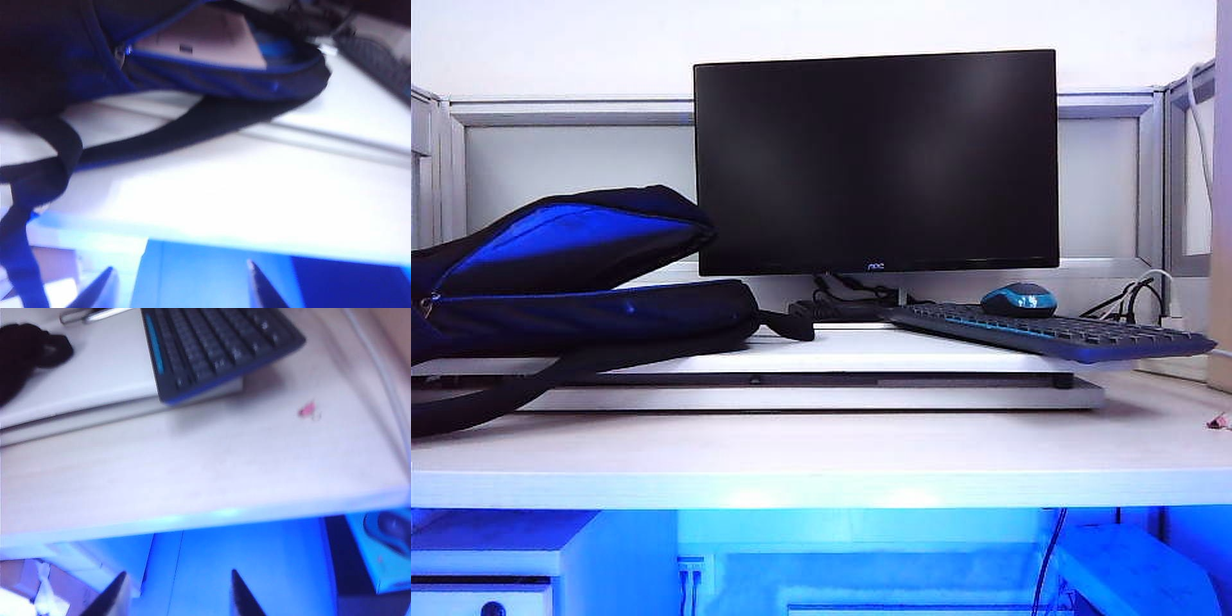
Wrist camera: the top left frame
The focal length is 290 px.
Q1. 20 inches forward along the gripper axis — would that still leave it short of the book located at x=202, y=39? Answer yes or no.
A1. No

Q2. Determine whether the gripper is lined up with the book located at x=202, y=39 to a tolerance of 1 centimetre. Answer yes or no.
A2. No

